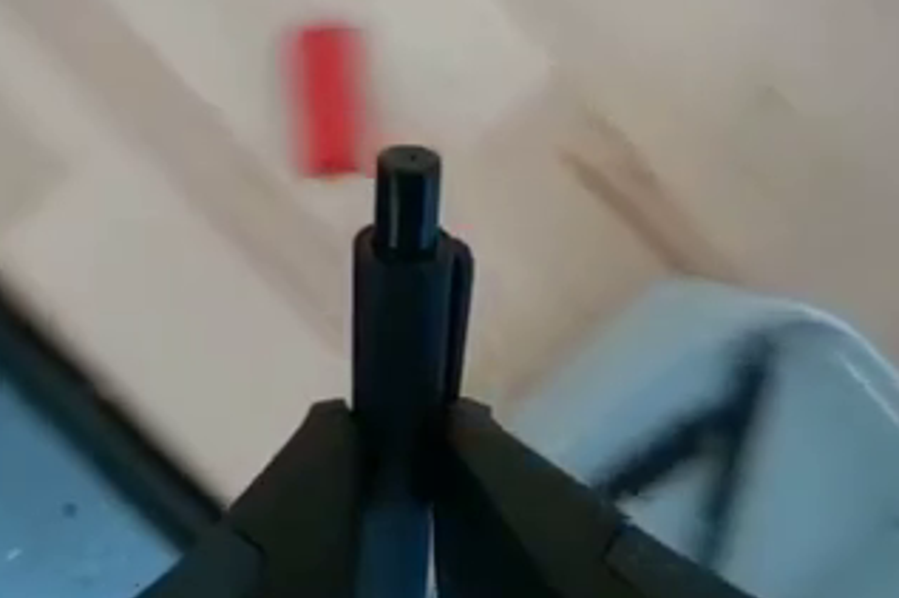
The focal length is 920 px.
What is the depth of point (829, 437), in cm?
30.9
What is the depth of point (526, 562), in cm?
7.2
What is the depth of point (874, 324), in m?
0.309
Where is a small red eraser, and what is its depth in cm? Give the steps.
Pixel: (324, 52)
Edges: (326, 24), (326, 174)
Apparent span = 174 - 24 = 150 px
Actual span ≈ 4.9 cm
Depth = focal length * actual span / apparent span = 920 * 4.9 / 150 = 30.1 cm
